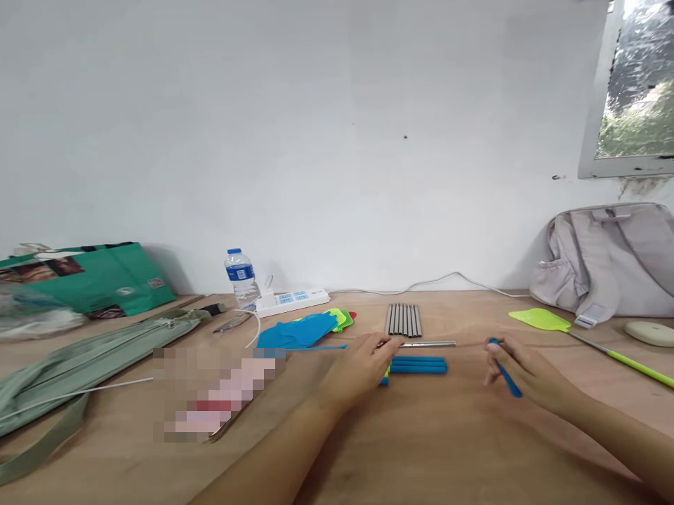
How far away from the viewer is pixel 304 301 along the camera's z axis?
2.275 ft

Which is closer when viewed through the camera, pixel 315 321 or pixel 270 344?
pixel 270 344

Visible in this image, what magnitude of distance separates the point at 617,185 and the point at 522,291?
0.469 metres

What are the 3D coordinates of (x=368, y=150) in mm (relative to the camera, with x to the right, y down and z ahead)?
(88, -368, 610)

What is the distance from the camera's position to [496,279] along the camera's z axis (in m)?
0.613

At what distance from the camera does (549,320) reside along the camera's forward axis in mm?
418

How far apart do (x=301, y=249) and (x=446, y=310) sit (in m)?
0.494

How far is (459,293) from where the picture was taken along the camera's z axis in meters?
0.638

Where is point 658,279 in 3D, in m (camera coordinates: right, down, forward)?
(0.745, 0.084, 0.373)

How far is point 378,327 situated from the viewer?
51.1 centimetres

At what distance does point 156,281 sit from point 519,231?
1163 mm

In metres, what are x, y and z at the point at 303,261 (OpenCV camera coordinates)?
(-0.100, 0.038, 0.768)

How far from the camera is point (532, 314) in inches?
17.99

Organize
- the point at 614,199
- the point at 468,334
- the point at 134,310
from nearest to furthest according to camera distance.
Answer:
the point at 468,334 < the point at 614,199 < the point at 134,310

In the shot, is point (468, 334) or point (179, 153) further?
point (179, 153)

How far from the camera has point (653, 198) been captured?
1.474 ft

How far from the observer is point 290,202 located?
2.303 ft

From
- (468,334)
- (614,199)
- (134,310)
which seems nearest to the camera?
(468,334)

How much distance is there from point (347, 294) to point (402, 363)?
39.4cm

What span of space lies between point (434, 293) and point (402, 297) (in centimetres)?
10.5

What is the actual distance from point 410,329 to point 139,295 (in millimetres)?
836

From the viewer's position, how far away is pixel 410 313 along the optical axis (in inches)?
21.87

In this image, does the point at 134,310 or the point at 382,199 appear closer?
the point at 382,199
